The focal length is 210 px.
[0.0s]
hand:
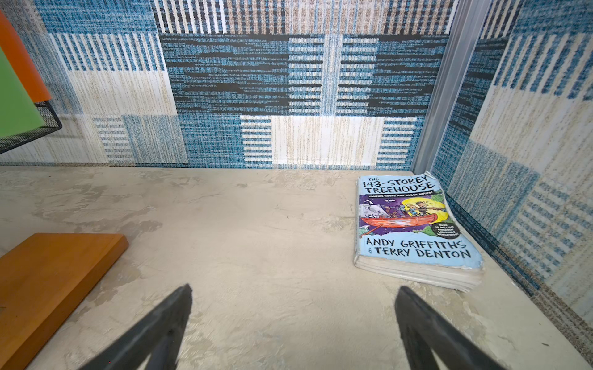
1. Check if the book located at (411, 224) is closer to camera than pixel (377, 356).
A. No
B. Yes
A. No
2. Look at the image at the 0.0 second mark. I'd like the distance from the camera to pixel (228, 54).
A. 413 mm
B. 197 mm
A. 413 mm
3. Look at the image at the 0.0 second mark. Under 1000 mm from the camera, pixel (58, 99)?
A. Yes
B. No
A. Yes
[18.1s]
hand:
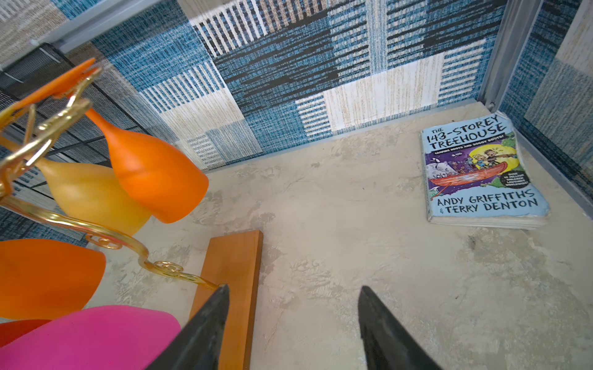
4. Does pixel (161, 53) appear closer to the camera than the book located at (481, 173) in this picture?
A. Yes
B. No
B. No
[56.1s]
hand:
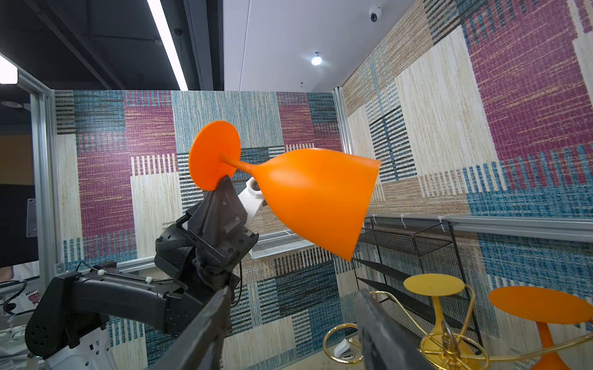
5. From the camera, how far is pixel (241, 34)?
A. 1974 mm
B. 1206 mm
A. 1974 mm
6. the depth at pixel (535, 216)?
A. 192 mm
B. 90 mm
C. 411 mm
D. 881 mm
C. 411 mm
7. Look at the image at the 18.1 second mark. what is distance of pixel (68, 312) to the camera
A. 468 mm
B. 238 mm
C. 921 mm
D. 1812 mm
B. 238 mm
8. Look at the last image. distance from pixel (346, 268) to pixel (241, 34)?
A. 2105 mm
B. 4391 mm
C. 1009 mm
A. 2105 mm
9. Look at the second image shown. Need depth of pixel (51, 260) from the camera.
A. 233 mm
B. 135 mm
A. 233 mm
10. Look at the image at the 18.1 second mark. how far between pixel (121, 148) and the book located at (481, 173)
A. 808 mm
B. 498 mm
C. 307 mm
B. 498 mm
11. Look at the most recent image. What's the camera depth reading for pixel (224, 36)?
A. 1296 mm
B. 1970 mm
B. 1970 mm
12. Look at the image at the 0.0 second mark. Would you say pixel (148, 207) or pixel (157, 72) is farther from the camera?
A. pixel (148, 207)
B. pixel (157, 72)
B. pixel (157, 72)
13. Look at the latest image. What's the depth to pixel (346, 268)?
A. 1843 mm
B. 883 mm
B. 883 mm
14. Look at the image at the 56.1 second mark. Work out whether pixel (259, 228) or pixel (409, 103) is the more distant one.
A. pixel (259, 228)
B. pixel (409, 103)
A. pixel (259, 228)
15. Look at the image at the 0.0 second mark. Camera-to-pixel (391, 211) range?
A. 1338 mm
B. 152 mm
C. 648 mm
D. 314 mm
D. 314 mm
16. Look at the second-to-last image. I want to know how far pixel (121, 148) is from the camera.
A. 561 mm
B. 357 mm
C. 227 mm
C. 227 mm
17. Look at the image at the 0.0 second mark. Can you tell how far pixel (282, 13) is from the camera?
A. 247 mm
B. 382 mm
B. 382 mm
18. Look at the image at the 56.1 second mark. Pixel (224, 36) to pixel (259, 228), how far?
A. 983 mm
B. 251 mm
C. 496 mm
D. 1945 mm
D. 1945 mm
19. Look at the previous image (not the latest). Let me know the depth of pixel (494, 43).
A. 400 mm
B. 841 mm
A. 400 mm
